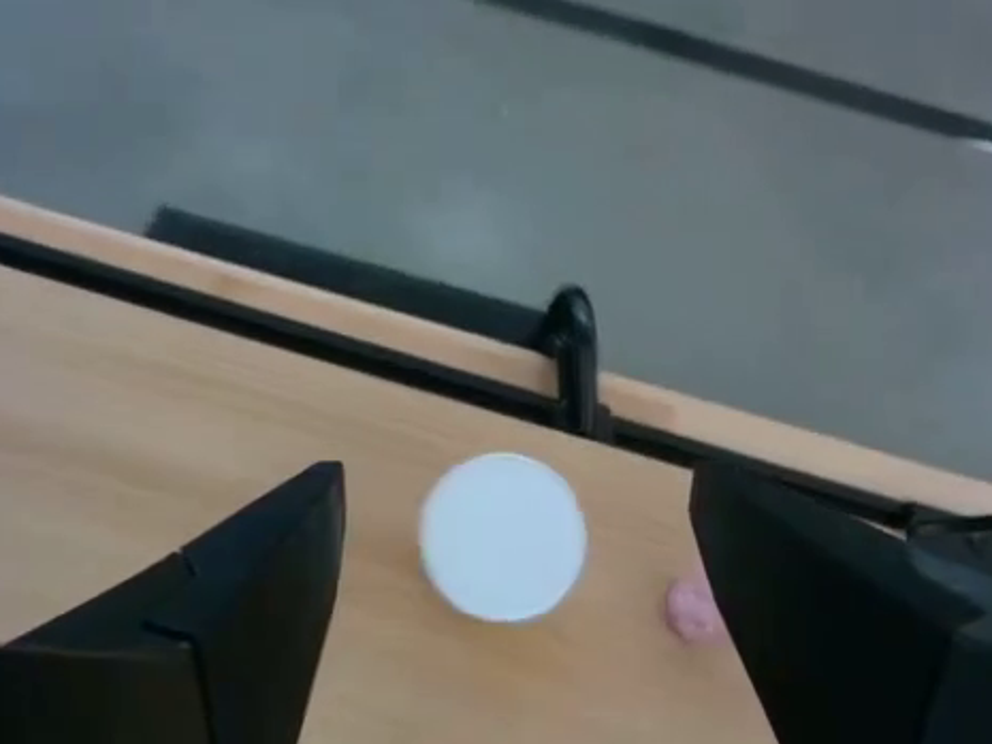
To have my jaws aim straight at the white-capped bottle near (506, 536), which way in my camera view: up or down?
Down.
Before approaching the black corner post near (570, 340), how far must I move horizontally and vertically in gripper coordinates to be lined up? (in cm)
3.2cm to the right, then 3.1cm down.
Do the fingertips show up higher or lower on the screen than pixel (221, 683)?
Higher.
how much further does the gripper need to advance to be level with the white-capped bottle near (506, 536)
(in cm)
6.5cm.
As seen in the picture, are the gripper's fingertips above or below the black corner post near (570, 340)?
Below.
